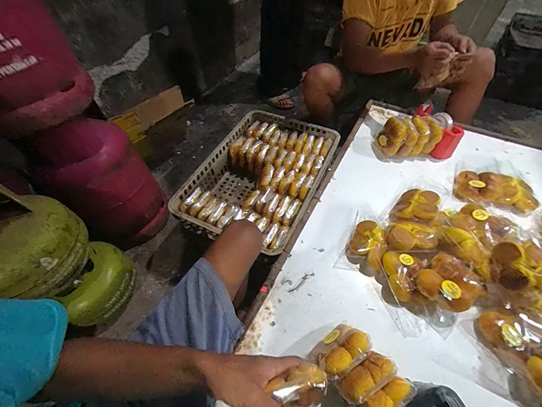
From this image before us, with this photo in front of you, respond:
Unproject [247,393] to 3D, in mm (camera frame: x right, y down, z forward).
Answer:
(-29, 231, 303)

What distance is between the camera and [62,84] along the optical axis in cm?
55.8

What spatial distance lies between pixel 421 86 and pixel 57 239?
1.165 m

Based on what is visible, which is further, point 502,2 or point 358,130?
point 502,2

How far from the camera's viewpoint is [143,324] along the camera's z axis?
448 millimetres

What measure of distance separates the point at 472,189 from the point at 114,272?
3.753 ft

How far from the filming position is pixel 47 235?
22.29 inches

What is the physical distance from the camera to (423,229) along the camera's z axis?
0.669 metres

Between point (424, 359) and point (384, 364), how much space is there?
16.3 centimetres

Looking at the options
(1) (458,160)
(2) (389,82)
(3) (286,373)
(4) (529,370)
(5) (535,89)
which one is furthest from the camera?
(5) (535,89)

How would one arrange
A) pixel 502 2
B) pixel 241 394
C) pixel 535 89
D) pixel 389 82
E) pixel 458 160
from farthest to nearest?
pixel 535 89
pixel 502 2
pixel 389 82
pixel 458 160
pixel 241 394

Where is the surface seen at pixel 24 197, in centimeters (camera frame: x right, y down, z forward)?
(-58.7, -1.4, 59.4)

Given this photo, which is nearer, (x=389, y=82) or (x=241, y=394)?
(x=241, y=394)

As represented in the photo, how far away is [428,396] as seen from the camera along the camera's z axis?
416 mm

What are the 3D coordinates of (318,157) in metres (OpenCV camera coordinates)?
(0.183, -0.179, 0.968)

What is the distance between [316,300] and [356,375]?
0.182 meters

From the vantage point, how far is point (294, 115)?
1.506 meters

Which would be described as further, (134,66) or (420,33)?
(134,66)

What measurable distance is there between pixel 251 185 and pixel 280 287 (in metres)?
0.511

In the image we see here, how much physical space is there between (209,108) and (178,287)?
1.356 metres

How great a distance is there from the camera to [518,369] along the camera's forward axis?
0.487 metres

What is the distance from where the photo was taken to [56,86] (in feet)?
1.832

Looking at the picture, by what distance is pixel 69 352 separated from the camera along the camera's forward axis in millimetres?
335
